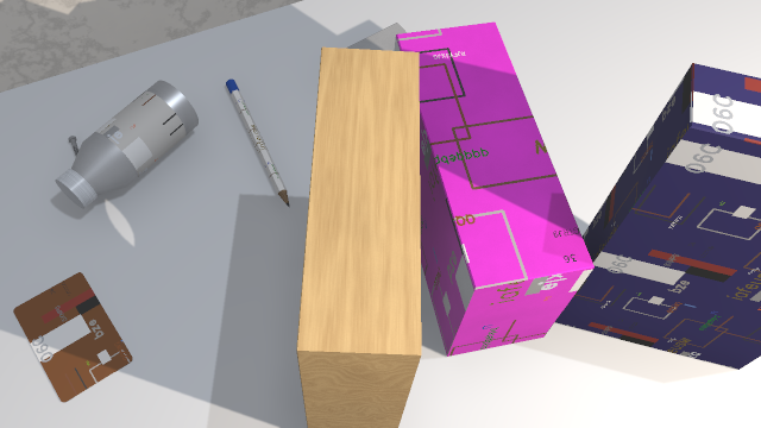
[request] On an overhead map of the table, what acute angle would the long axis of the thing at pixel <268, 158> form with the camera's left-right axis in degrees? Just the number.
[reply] 65
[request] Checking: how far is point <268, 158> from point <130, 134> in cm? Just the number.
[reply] 10.9
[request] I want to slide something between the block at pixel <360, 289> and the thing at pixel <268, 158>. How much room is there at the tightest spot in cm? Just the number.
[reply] 2.8
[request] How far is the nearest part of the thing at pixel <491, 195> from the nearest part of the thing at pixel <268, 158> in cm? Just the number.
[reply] 9.3
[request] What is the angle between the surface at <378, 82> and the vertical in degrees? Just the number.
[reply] 90
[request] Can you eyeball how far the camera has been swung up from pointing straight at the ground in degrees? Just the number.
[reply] 30
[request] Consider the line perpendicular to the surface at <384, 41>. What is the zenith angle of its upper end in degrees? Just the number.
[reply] 0
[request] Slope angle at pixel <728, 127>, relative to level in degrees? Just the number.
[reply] 1
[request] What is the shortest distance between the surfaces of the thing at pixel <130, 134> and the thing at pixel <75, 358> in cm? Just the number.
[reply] 5.0
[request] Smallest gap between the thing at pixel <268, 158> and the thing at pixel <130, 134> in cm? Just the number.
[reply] 3.8
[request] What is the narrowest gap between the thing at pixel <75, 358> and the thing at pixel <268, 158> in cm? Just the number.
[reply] 15.7
